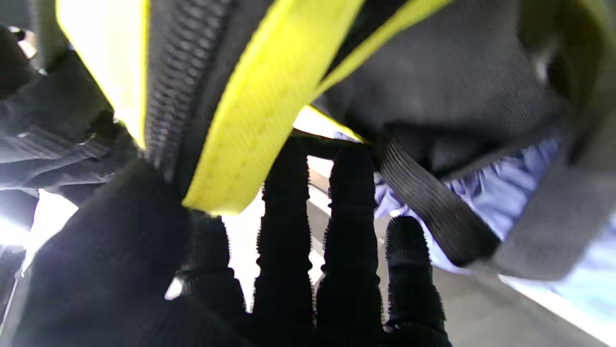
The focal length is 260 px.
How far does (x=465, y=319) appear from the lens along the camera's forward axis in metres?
0.39

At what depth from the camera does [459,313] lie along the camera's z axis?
392 millimetres

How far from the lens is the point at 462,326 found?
38.2 cm

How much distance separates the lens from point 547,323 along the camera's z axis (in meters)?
0.34
